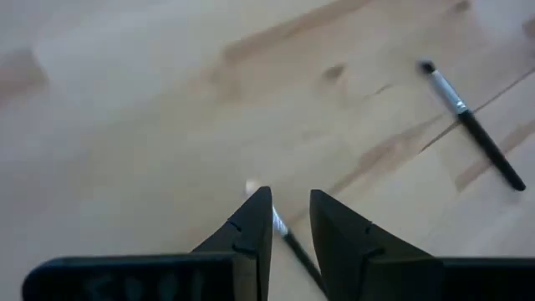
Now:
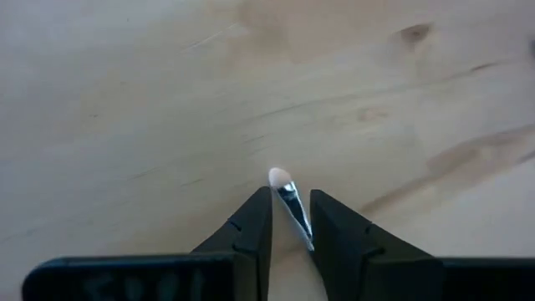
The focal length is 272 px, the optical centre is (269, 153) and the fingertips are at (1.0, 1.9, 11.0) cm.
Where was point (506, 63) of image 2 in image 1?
[400, 83]
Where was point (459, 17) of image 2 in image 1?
[362, 56]
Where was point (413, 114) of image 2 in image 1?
[340, 128]
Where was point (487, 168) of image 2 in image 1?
[401, 157]
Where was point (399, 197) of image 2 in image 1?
[341, 187]
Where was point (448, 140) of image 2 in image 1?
[369, 142]
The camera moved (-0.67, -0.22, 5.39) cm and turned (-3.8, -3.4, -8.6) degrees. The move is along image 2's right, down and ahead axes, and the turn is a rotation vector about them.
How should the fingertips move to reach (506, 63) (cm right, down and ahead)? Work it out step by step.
Same point in image 1: (400, 83)
Lens distortion: small
Corrected for the turn = (400, 83) rotated by (3.8, 3.4, 8.6) degrees = (434, 84)
Parallax in x = 434 - 506 = -72 px
Pixels from centre = 434 - 269 = 165 px
Depth = (focal length * move right - pixels from centre * move ahead) / parallax = (272 * (-0.67) - 165 * 5.39) / (-72) = (-182.24 - 889.35) / (-72) = -1071.59 / (-72) = 14.9 cm
Right of the camera ≈ 13.2 cm
Down from the camera ≈ -5.0 cm
Offset = (right, down, depth) - fingertips = (13.2, -5.0, 14.9) - (1.0, 1.9, 11.0) = (12.2, -6.9, 3.9) cm
If I closed now, would that point be between the fingertips? no
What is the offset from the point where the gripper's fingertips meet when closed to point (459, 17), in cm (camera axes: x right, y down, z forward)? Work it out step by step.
Same point in image 1: (362, 56)
Lens distortion: small
Corrected for the turn = (362, 56) rotated by (3.8, 3.4, 8.6) degrees = (399, 50)
Parallax in x = 399 - 459 = -60 px
Pixels from centre = 399 - 269 = 130 px
Depth = (focal length * move right - pixels from centre * move ahead) / parallax = (272 * (-0.67) - 130 * 5.39) / (-60) = (-182.24 - 700.7) / (-60) = -882.94 / (-60) = 14.7 cm
Right of the camera ≈ 10.4 cm
Down from the camera ≈ -7.5 cm
Offset = (right, down, depth) - fingertips = (10.4, -7.5, 14.7) - (1.0, 1.9, 11.0) = (9.4, -9.4, 3.7) cm
If I closed now, would that point be between the fingertips? no
